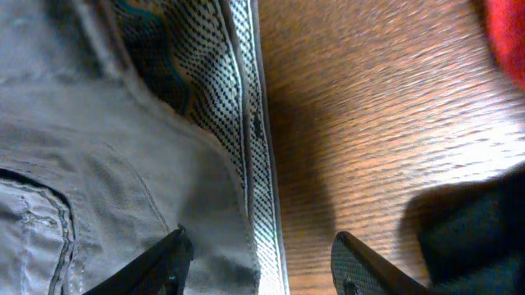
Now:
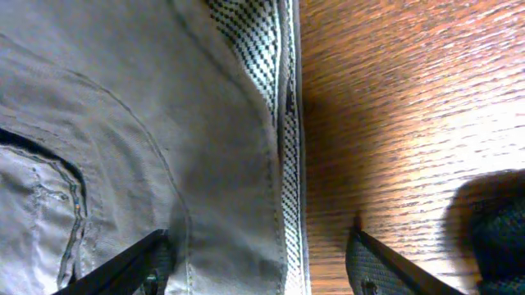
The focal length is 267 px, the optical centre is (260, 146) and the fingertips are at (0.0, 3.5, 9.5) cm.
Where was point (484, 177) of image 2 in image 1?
[428, 192]
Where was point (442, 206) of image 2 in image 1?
[396, 218]
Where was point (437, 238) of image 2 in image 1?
[394, 247]
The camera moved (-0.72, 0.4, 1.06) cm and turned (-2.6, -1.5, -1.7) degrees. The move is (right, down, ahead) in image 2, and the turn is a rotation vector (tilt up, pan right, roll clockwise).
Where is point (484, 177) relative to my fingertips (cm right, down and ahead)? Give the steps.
Match in image 1: (428, 192)
Lens distortion: small
Without the rotation = (428, 192) rotated by (2.6, 1.5, 1.7) degrees = (435, 185)
Shift in x = 435 − 484 = -49 px
Pixels from centre = 435 − 260 = 175 px
Depth = (focal length × move right − pixels from centre × move ahead) ÷ shift = (267 × (-0.72) − 175 × 1.06) ÷ (-49) = (-192.24 − 185.5) ÷ (-49) = -377.74 ÷ (-49) = 7.7 cm
Right of the camera = (x − centre x) × depth ÷ focal length = (484 − 260) × 7.7 ÷ 267 = 6.5 cm
Down from the camera = (y − centre y) × depth ÷ focal length = (177 − 146) × 7.7 ÷ 267 = 0.9 cm
From the fingertips = (right, down, depth) − fingertips = (6.5, 0.9, 7.7) − (0.0, 3.5, 9.5) = (6.5, -2.6, -1.8) cm
Between the fingers? no
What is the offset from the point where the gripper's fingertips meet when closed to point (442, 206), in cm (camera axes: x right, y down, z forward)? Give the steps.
Match in image 1: (396, 218)
Lens distortion: small
Without the rotation = (396, 218) rotated by (2.6, 1.5, 1.7) degrees = (401, 210)
Shift in x = 401 − 442 = -41 px
Pixels from centre = 401 − 260 = 141 px
Depth = (focal length × move right − pixels from centre × move ahead) ÷ shift = (267 × (-0.72) − 141 × 1.06) ÷ (-41) = (-192.24 − 149.46) ÷ (-41) = -341.7 ÷ (-41) = 8.3 cm
Right of the camera = (x − centre x) × depth ÷ focal length = (442 − 260) × 8.3 ÷ 267 = 5.7 cm
Down from the camera = (y − centre y) × depth ÷ focal length = (206 − 146) × 8.3 ÷ 267 = 1.9 cm
From the fingertips = (right, down, depth) − fingertips = (5.7, 1.9, 8.3) − (0.0, 3.5, 9.5) = (5.7, -1.6, -1.2) cm
Between the fingers? no
